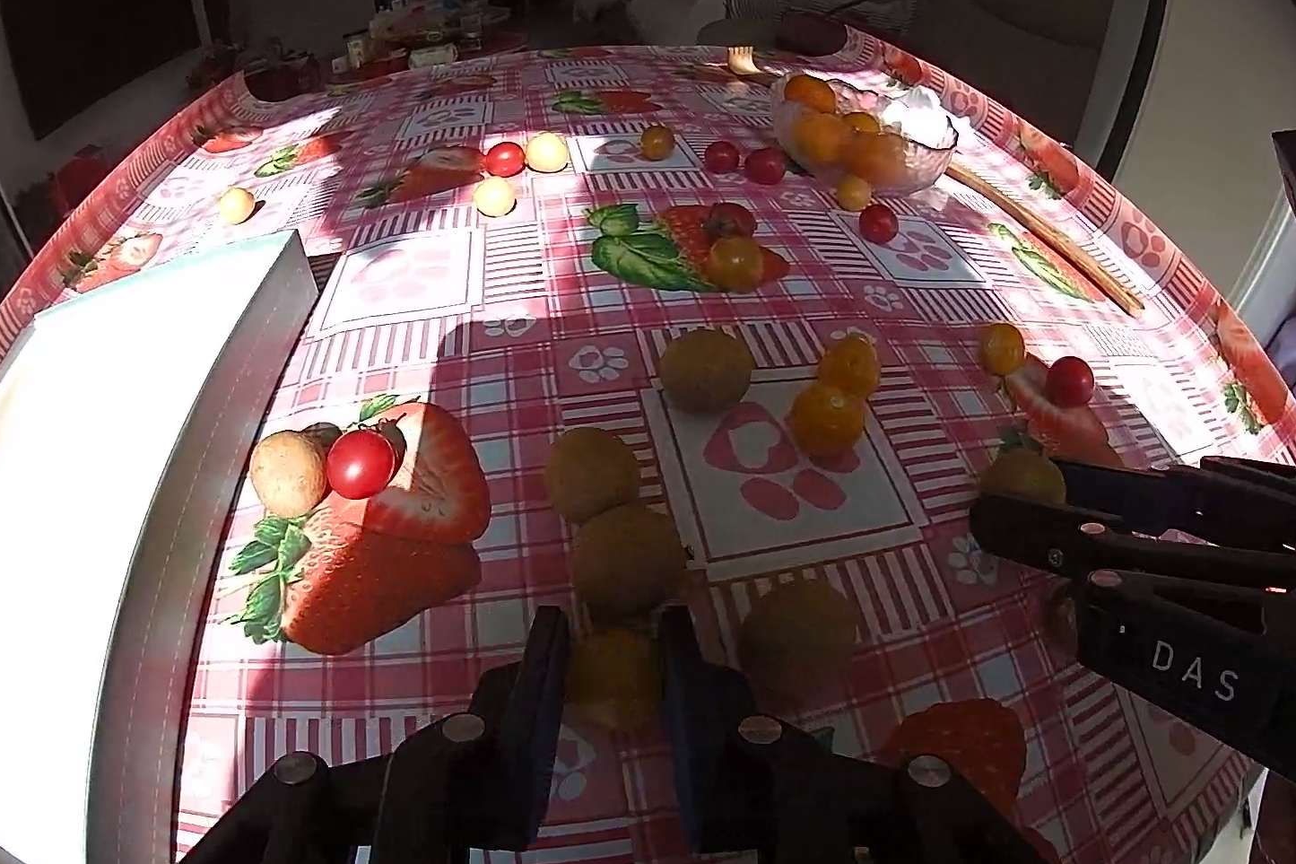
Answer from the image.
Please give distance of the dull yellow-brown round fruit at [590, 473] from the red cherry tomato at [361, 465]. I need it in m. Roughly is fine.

0.06

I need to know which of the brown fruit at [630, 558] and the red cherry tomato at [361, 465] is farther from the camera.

red cherry tomato

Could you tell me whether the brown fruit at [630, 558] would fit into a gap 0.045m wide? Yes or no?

yes

